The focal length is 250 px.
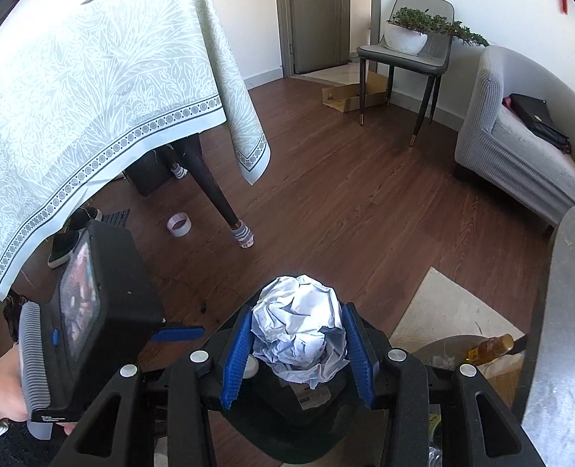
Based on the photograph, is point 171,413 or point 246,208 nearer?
point 171,413

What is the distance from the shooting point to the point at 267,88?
1.681 metres

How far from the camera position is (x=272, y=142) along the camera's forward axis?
112.6 cm

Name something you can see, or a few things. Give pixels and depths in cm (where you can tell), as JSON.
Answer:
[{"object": "patterned cloth", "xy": [78, 87]}, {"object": "crumpled paper ball", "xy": [298, 331], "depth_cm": 9.8}, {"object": "grey armchair", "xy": [531, 151]}, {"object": "potted plant", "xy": [411, 35]}]

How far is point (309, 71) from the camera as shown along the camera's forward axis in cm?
195.9

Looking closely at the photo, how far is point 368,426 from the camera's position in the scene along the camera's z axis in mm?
318

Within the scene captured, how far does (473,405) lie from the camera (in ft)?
0.135

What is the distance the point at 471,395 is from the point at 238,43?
205.3 cm

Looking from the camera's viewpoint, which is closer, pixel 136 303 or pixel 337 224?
pixel 136 303

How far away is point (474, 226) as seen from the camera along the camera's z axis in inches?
28.44

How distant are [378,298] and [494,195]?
0.803 metres

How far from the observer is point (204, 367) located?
0.070 metres

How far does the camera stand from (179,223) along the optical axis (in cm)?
81.0

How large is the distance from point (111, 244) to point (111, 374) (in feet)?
0.219

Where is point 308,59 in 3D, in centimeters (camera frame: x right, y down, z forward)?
(17.3, -161.0, 185.6)

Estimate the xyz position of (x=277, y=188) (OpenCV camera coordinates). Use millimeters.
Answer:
(-36, -168, 908)

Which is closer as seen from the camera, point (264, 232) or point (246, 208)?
point (264, 232)

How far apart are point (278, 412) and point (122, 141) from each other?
1.978 feet
